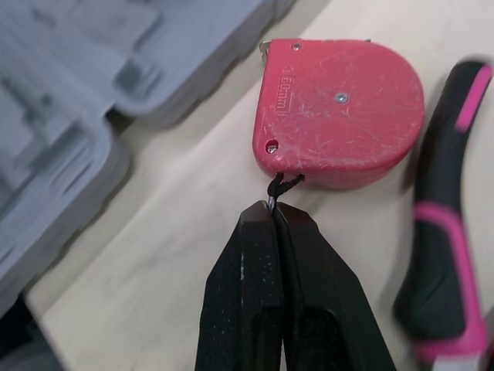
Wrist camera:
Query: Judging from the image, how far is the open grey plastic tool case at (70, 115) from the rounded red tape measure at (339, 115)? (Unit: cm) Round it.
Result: 11cm
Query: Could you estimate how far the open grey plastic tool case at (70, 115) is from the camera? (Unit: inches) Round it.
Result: 5in
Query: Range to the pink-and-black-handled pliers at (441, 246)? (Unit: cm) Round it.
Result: 9cm
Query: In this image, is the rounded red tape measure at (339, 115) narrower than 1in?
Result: nope
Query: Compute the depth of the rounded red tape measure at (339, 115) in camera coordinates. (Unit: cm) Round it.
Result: 10cm
